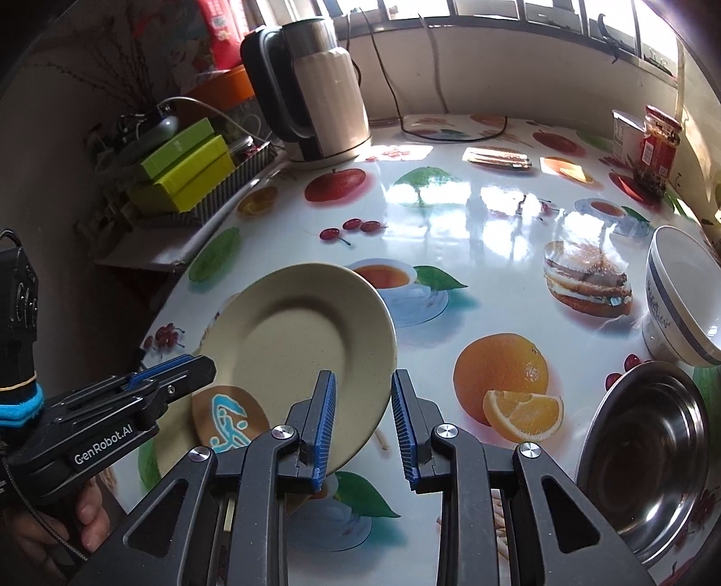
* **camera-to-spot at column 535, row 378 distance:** 147 mm
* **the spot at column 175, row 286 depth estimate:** 301 mm
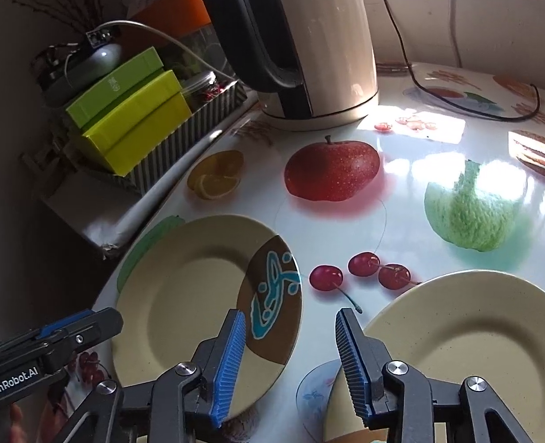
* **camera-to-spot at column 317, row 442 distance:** 102 mm
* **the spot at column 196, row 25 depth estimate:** 329 mm
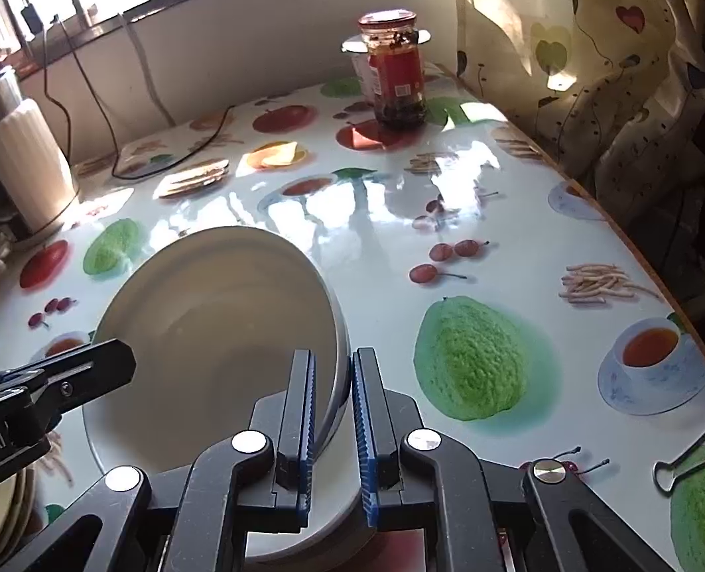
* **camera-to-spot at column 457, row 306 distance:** 274 mm
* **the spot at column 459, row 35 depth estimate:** 520 mm
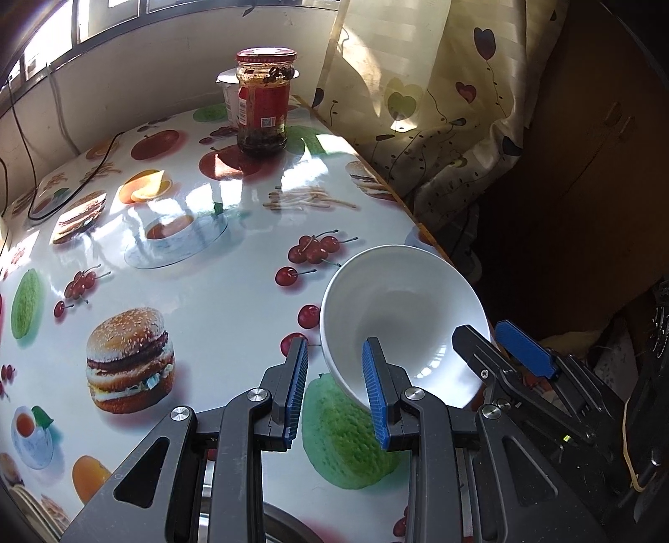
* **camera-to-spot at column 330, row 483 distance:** 135 mm
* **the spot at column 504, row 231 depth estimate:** 692 mm
